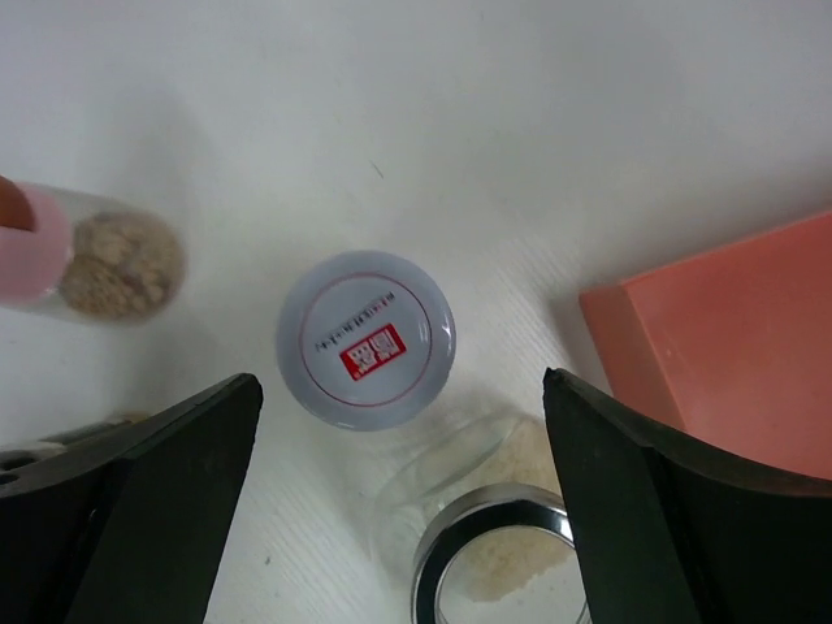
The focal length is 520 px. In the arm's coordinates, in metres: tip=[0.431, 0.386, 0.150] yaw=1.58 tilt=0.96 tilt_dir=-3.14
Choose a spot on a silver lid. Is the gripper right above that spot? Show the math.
Silver lid: at (367, 338)
Spot straight below the gripper: (403, 379)
Gap right in the picture ≈ -0.012 m
Gap up in the picture ≈ 0.014 m
Picture right, in the arm's axes = (cos(yaw), sin(yaw)) = (cos(1.58), sin(1.58)) = (-0.009, 1.000)
Picture up, in the arm's axes = (-sin(yaw), cos(yaw)) = (-1.000, -0.009)
Move = gap right * picture right + gap up * picture up = -0.012 * (-0.009, 1.000) + 0.014 * (-1.000, -0.009) = (-0.014, -0.012) m
New position = tip + move = (0.431, 0.386) + (-0.014, -0.012) = (0.417, 0.374) m
Length of the move = sqrt((-0.014)^2 + (-0.012)^2) = 0.018 m
Lined up (within 0.02 m)? 0.018 < 0.02, so yes
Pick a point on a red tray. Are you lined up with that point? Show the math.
Red tray: at (728, 338)
Spot straight below the gripper: (403, 379)
Gap right in the picture ≈ 0.163 m
Gap up in the picture ≈ 0.015 m
Picture right, in the arm's axes = (cos(yaw), sin(yaw)) = (cos(1.58), sin(1.58)) = (-0.009, 1.000)
Picture up, in the arm's axes = (-sin(yaw), cos(yaw)) = (-1.000, -0.009)
Move = gap right * picture right + gap up * picture up = 0.163 * (-0.009, 1.000) + 0.015 * (-1.000, -0.009) = (-0.016, 0.163) m
New position = tip + move = (0.431, 0.386) + (-0.016, 0.163) = (0.415, 0.549) m
Length of the move = sqrt((-0.016)^2 + 0.163^2) = 0.164 m
Lined up (within 0.02 m)? 0.164 >= 0.02, so no
